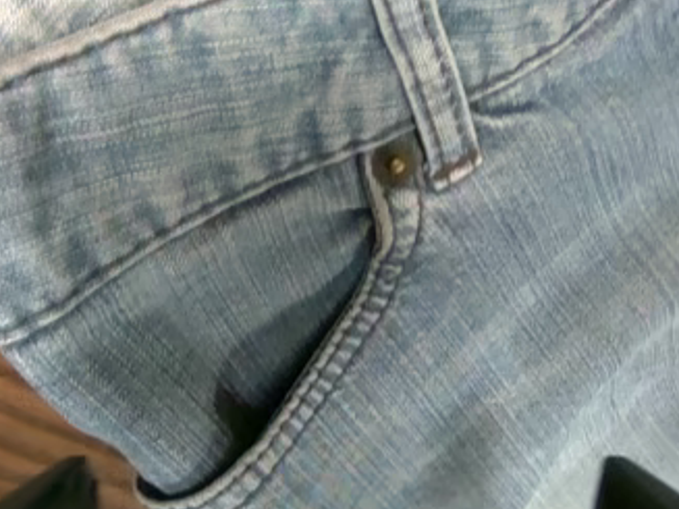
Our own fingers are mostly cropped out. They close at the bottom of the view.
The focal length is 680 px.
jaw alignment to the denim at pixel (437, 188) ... 2.0 cm right; 1.7 cm up
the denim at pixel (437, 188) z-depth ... 15.5 cm
